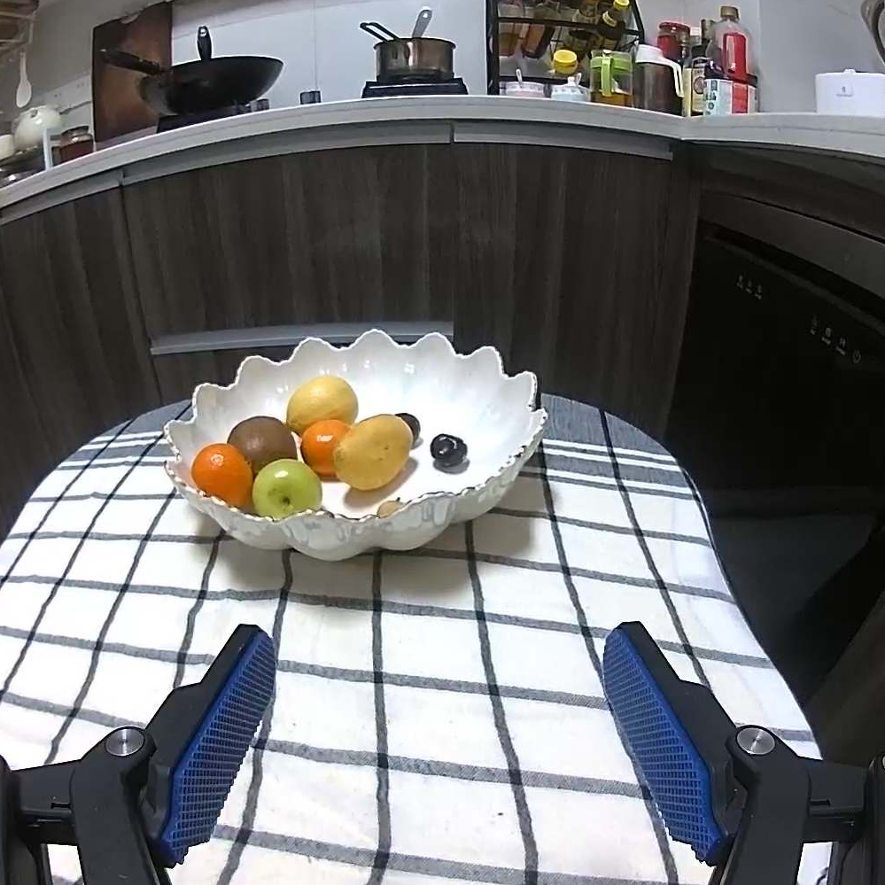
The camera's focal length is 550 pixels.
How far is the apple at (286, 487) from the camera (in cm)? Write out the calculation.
Actual span ≈ 4.6 cm
Endpoints: (252, 497), (318, 478)
Span in the image = sqrt((318 - 252)^2 + (497 - 478)^2) = 69 px
Distance from the camera = focal length * actual span / span in the image = 550 * 4.6 / 69 = 36.7 cm
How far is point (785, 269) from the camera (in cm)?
51.0
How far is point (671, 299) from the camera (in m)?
0.841
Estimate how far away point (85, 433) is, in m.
1.047
